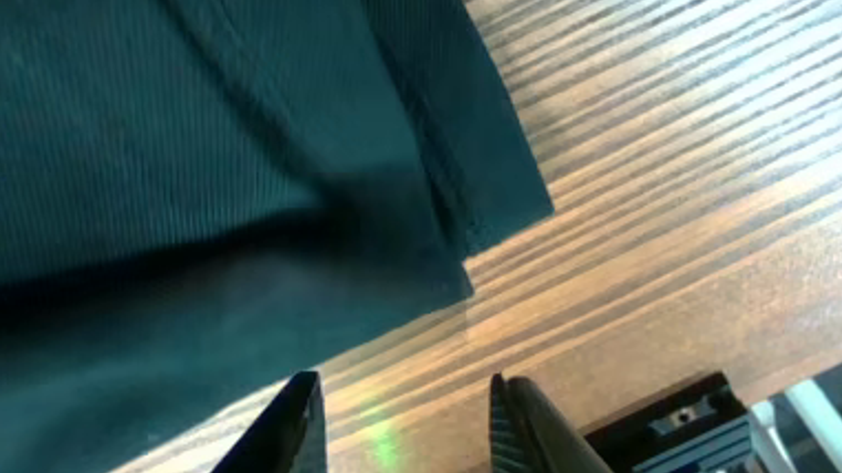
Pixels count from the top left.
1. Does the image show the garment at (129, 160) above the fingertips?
Yes.
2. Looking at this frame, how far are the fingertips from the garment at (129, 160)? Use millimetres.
Around 64 millimetres to the garment.
